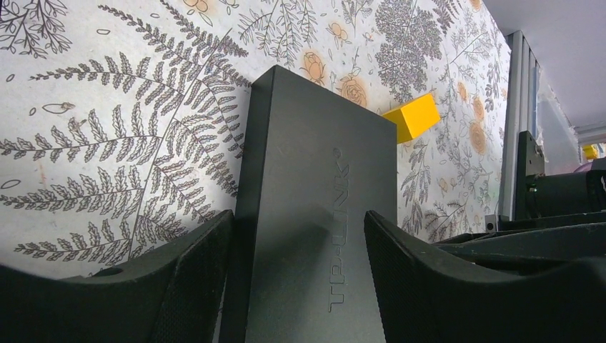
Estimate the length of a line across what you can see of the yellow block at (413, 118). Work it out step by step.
True size ≈ 2.6 cm
Opposite edges: (406, 103), (421, 133)
Size in pixels = √((421 − 406)² + (133 − 103)²) = 34 px
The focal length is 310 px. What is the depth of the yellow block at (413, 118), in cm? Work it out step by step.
Depth = focal length × true size / size in pixels = 310 × 2.6 / 34 = 23.7 cm
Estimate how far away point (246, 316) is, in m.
0.124
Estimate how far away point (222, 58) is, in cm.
16.6
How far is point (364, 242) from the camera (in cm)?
17.1
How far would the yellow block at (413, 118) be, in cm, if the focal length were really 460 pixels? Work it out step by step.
Depth = focal length × true size / size in pixels = 460 × 2.6 / 34 = 35.2 cm
